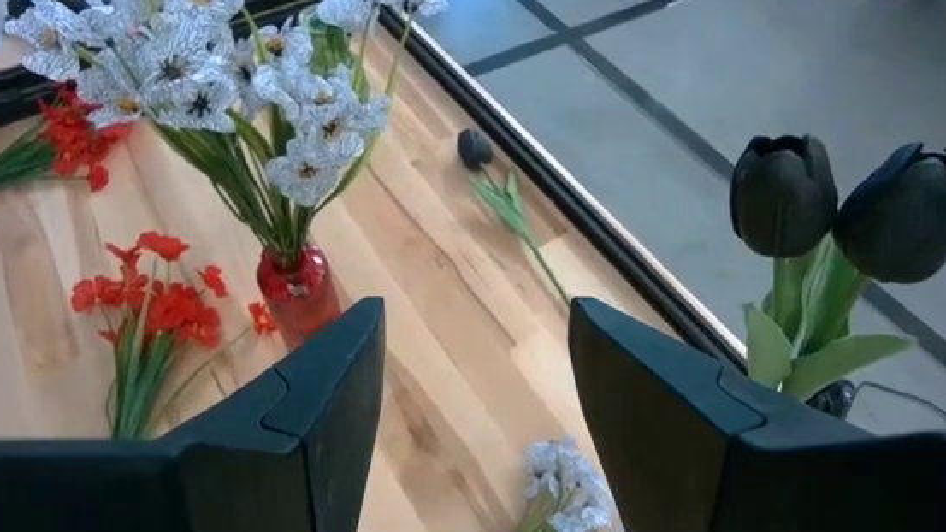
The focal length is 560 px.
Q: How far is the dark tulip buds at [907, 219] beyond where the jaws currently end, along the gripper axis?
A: Around 7.4 cm forward.
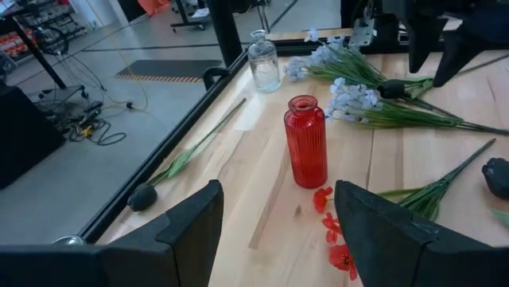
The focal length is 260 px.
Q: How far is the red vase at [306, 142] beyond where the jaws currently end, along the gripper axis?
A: Around 20.2 cm forward.
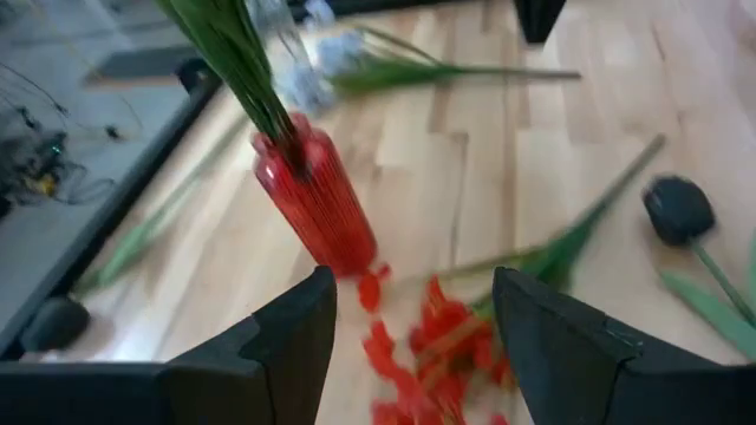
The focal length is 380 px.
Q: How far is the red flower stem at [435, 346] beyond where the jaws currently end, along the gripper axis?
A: Around 8.3 cm forward.
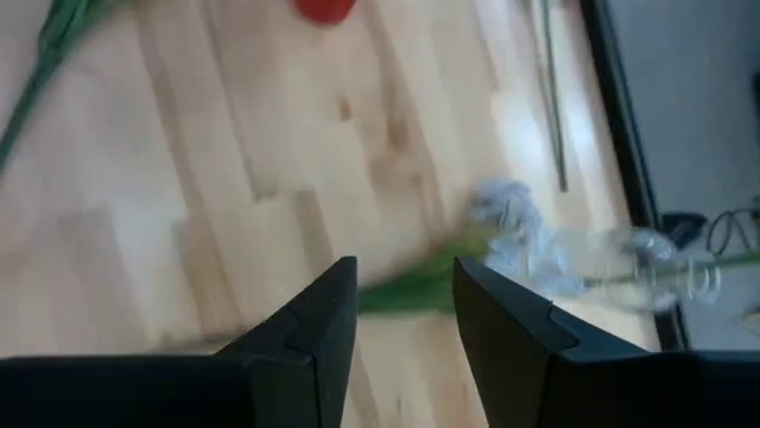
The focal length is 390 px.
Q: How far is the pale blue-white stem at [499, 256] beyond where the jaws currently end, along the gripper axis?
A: Around 17.8 cm forward.
